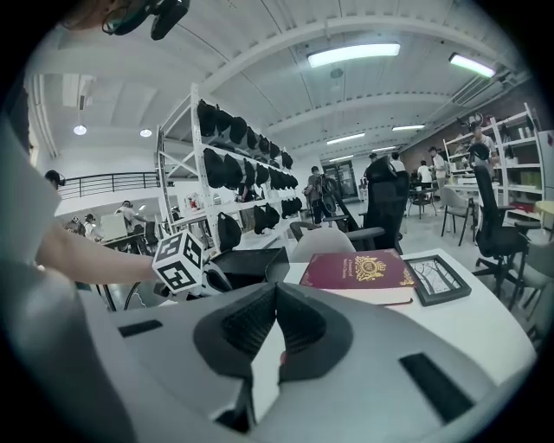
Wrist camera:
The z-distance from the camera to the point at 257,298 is 8.0 cm.
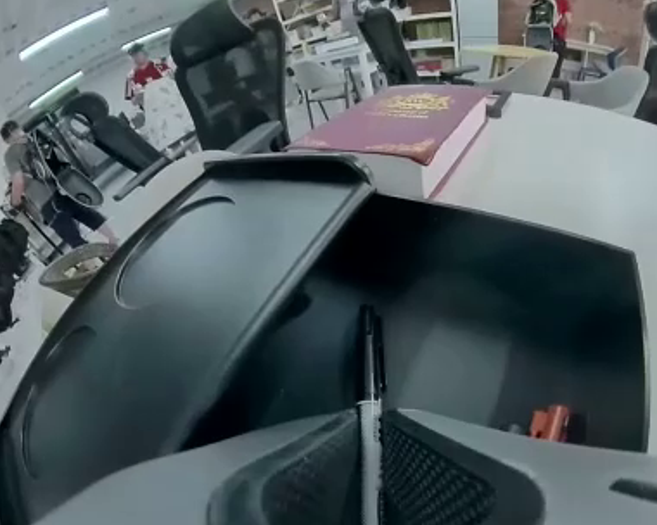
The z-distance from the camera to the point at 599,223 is 13.8 cm.
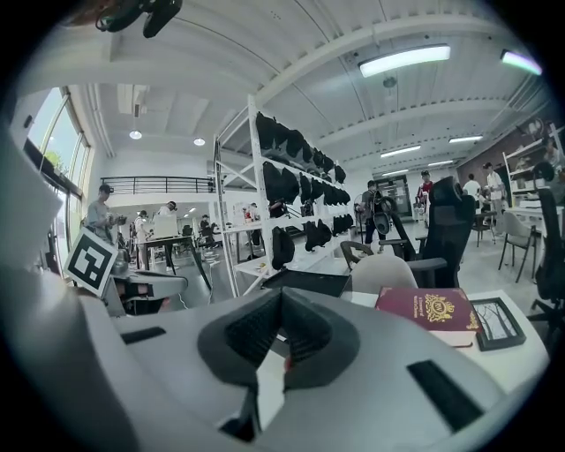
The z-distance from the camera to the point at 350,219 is 196.1 cm.
